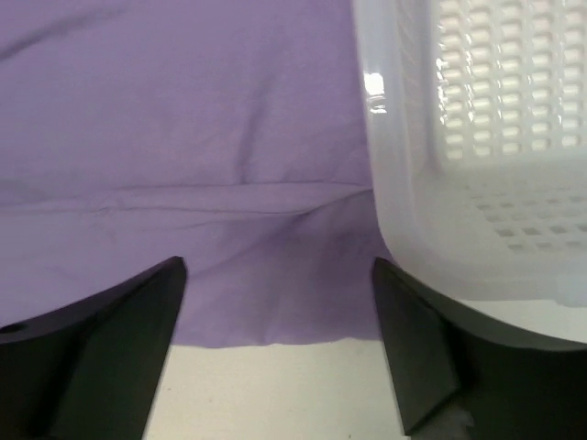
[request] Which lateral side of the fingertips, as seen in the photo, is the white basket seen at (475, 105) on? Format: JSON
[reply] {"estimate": "right"}
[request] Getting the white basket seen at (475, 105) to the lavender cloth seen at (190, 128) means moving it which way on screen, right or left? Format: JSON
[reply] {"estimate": "left"}
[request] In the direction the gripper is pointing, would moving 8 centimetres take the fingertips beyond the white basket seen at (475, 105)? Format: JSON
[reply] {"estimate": false}
